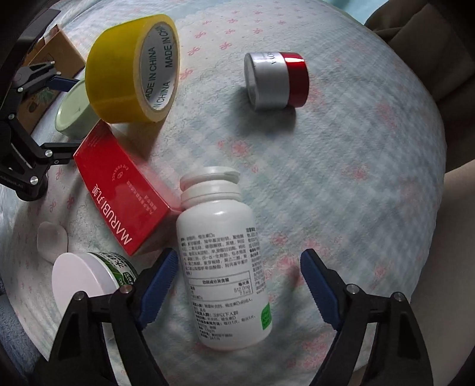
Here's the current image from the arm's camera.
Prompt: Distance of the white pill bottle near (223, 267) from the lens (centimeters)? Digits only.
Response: 8.9

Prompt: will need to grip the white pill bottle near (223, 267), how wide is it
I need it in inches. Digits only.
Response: 1.8

